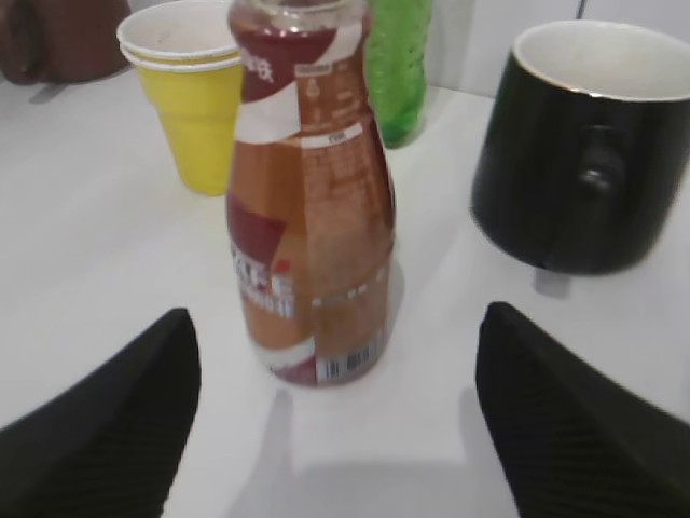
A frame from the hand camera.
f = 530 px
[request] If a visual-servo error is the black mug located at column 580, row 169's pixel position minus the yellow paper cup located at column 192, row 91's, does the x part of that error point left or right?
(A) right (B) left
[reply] (A) right
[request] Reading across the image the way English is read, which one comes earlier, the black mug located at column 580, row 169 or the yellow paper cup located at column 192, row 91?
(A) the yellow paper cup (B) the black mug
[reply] (A) the yellow paper cup
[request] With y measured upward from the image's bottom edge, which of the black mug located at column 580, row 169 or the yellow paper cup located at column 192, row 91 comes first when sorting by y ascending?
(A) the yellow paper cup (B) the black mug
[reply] (B) the black mug
